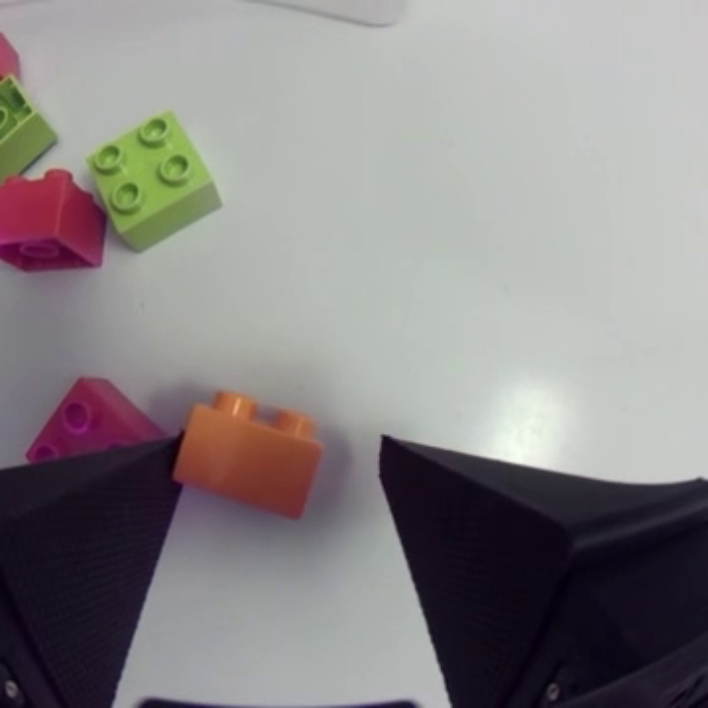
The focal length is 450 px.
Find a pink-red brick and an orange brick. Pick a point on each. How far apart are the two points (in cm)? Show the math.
Pink-red brick: at (89, 417), depth ≈ 11.0 cm
Orange brick: at (248, 453), depth ≈ 10.4 cm
Offset across the image ≈ 4.4 cm
Depth offset = 11.0 − 10.4 = 0.6 cm
Straight-line distance = √(offset across the image² + depth offset²) = √(4.4² + 0.6²) = 4.4 cm
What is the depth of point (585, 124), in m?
0.144
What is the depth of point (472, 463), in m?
0.079
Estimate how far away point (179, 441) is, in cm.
11.1
